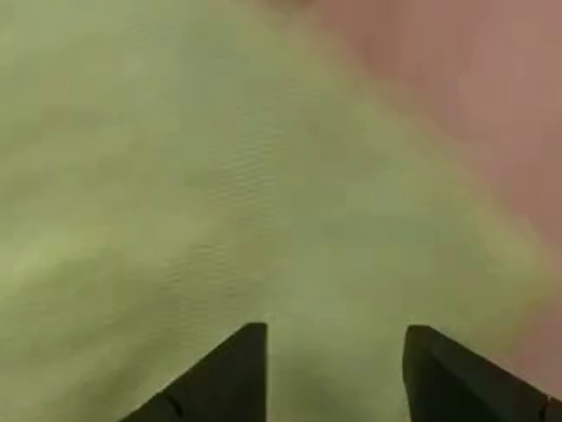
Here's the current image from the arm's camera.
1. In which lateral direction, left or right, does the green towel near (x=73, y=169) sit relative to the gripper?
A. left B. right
A
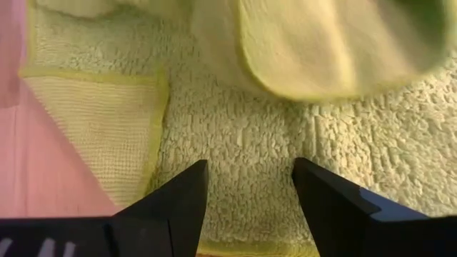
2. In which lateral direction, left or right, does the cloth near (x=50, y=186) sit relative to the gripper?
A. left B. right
A
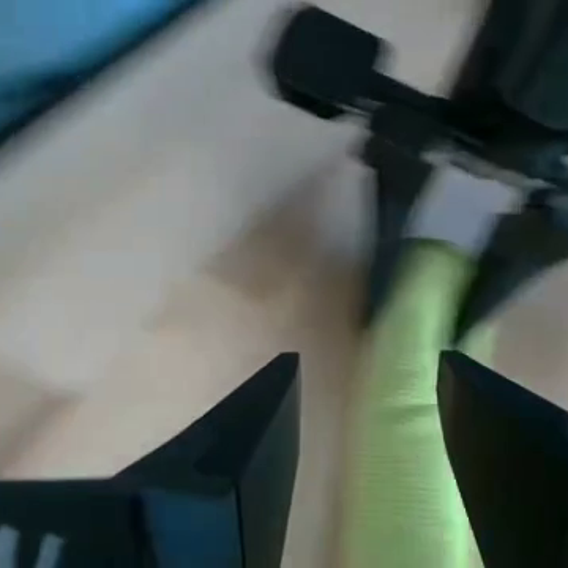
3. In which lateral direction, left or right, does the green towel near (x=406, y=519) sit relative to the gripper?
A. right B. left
A
